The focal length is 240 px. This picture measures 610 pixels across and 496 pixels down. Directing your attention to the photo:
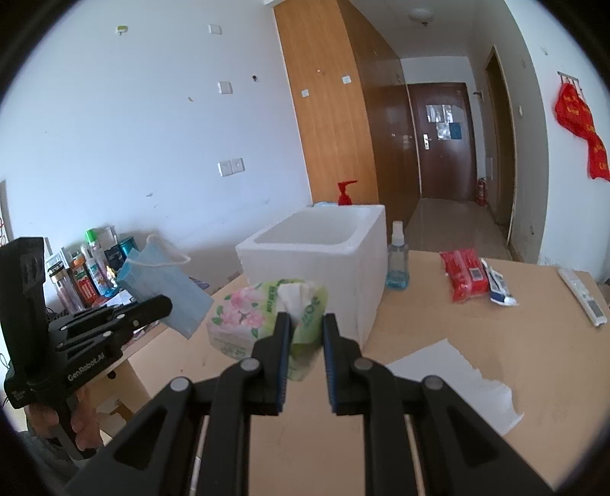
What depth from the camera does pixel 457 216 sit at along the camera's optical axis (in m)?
2.63

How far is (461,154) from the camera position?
9.302ft

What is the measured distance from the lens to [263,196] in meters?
1.49

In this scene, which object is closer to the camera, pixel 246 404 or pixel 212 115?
pixel 246 404

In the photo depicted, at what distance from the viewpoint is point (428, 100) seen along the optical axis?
106.10 inches

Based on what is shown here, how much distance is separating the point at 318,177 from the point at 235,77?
102.4cm

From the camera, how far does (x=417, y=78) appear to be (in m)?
2.58

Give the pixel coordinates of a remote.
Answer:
(583, 301)

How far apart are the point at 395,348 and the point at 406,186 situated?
2.63 meters

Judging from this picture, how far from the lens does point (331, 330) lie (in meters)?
0.10

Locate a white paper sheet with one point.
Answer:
[454,381]

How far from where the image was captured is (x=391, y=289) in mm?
419

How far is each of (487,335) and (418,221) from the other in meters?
2.74

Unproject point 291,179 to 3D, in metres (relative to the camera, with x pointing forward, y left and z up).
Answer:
(1.698, 0.107, 0.612)

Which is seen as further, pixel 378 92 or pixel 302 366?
pixel 378 92

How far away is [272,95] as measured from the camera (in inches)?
54.66

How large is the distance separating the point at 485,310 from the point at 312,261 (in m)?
0.31

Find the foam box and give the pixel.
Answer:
(305, 274)

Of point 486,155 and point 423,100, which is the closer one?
point 486,155

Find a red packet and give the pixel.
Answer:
(463, 274)

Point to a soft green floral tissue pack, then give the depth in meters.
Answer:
(244, 313), 0.133 meters

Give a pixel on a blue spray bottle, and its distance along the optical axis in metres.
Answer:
(397, 263), 0.401 metres

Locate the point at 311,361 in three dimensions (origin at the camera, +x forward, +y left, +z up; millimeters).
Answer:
(112, -3, -52)
